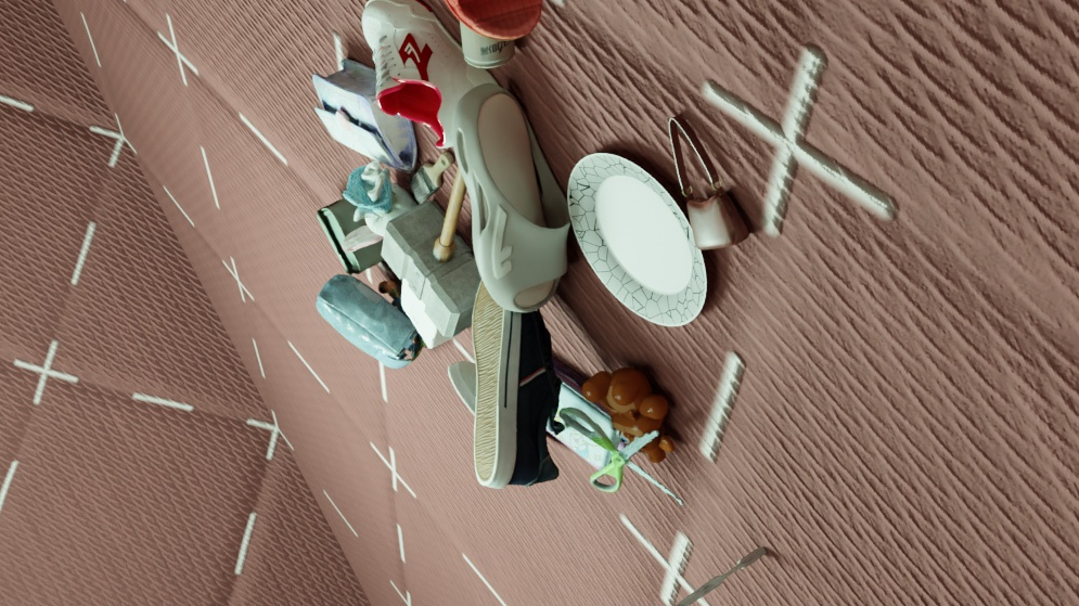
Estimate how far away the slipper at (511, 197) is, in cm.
106.2
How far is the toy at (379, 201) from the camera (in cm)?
138.4
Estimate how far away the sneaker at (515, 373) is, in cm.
117.4
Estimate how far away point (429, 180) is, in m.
1.306
